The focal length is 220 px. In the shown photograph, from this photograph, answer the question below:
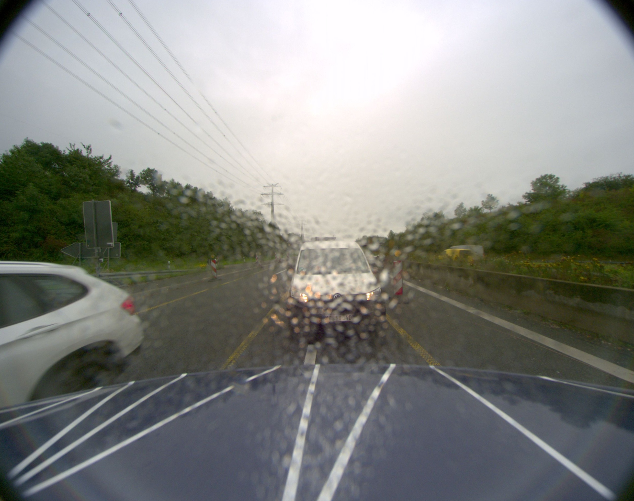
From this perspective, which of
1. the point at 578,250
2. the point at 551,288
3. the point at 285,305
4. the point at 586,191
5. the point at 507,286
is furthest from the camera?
the point at 586,191

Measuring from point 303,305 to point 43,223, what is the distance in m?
31.6

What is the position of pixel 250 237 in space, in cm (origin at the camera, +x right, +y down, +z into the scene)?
(-1578, -363, 5158)

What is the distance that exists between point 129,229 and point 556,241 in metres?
64.3

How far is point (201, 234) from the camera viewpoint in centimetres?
3493

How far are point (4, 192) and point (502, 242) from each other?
7350 centimetres

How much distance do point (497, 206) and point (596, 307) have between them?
83.0 m

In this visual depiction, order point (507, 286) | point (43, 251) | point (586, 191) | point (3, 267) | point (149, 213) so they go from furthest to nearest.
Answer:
point (586, 191) → point (149, 213) → point (43, 251) → point (3, 267) → point (507, 286)

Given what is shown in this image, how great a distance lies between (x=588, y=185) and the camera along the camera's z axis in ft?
186

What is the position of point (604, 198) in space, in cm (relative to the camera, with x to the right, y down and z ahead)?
(5587, -1064, 4353)

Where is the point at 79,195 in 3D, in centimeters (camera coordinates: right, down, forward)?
(-2903, -698, 2707)

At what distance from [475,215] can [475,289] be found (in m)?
72.7

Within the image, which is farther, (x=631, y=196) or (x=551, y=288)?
(x=631, y=196)

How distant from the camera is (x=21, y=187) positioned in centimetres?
2185

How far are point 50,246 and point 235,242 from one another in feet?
78.3

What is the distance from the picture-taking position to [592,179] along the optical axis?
57.5 metres

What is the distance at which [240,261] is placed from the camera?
37427 millimetres

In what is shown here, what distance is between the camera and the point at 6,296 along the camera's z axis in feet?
5.60

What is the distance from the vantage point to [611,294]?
13.8 ft

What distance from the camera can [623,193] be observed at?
43.2m

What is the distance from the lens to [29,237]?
20297 millimetres

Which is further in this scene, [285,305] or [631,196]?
[631,196]

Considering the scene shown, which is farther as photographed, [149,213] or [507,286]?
[149,213]
